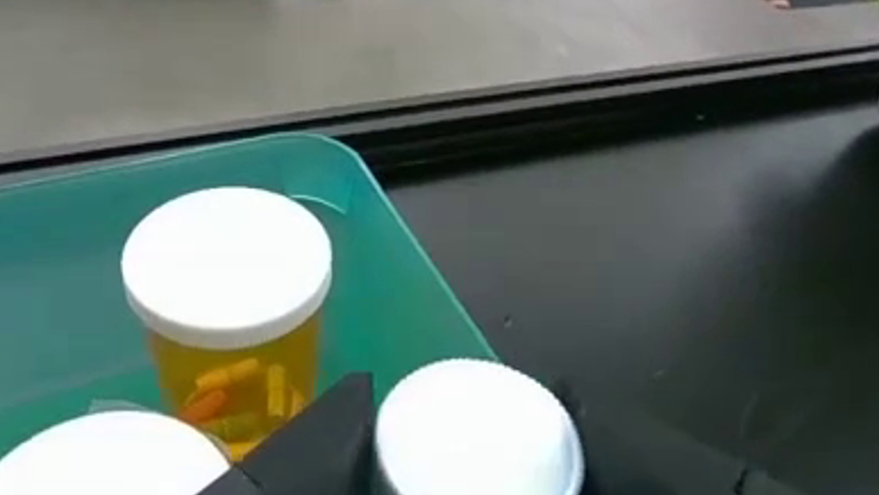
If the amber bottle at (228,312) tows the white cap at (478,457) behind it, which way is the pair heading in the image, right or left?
left
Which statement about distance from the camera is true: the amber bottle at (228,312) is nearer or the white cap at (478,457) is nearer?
the white cap is nearer
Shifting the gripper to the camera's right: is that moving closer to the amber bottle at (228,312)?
no
